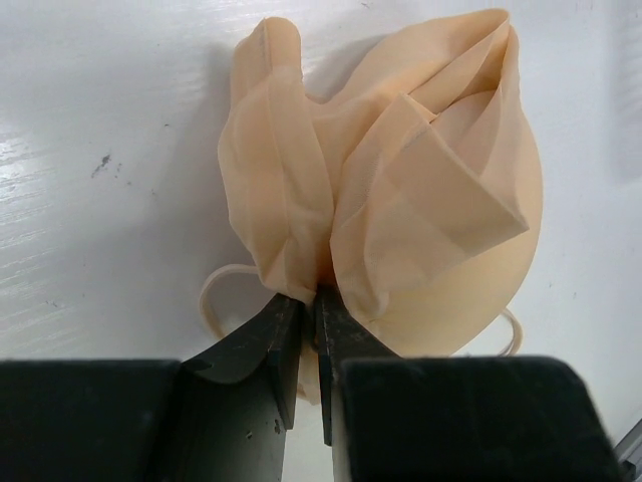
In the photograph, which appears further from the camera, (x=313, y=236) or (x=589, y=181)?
(x=589, y=181)

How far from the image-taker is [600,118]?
0.266 m

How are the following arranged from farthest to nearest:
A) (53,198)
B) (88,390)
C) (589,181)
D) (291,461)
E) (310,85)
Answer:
(589,181) → (291,461) → (310,85) → (53,198) → (88,390)

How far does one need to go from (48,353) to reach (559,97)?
11.20 inches

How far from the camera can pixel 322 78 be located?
5.96 inches

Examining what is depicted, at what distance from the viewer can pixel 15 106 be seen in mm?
106

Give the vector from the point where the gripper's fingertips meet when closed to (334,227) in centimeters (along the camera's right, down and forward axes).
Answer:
(0.9, -2.2, -3.1)

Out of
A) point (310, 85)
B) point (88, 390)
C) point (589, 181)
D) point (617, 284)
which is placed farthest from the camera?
point (617, 284)

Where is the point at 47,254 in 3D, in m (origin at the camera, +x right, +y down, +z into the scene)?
(-0.083, 0.002, 0.117)

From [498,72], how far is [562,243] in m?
0.184

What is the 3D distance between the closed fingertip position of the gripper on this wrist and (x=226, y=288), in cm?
3.2

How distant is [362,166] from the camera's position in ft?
0.386

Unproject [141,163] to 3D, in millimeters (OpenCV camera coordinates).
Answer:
(-58, -27, 125)

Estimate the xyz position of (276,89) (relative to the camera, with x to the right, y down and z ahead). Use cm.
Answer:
(-1.4, -4.5, 11.1)

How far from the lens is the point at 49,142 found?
11.1 centimetres

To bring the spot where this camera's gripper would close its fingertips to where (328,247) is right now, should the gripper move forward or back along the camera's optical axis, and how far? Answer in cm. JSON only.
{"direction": "back", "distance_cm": 2.9}

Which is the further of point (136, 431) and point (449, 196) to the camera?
point (449, 196)

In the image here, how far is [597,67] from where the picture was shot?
0.250 meters

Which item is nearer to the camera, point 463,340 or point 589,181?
point 463,340

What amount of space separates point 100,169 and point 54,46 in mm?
34

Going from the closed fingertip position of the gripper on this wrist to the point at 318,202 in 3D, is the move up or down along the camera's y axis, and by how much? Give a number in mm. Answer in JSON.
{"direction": "up", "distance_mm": 29}

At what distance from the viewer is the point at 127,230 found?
0.128m

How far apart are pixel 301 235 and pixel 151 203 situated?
0.176ft

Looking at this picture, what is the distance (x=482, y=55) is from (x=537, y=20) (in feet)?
0.371

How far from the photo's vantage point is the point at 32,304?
0.118m

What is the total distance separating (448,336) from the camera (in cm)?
15.1
